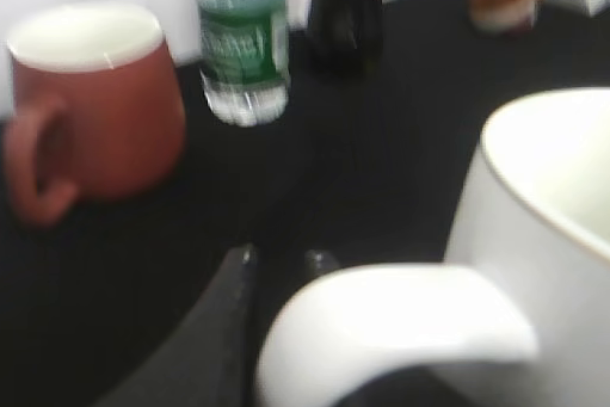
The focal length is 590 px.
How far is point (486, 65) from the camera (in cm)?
42.8
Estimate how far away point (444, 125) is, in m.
0.359
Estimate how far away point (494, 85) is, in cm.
40.2
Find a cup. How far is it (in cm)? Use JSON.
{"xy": [94, 133], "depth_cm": 27.7}
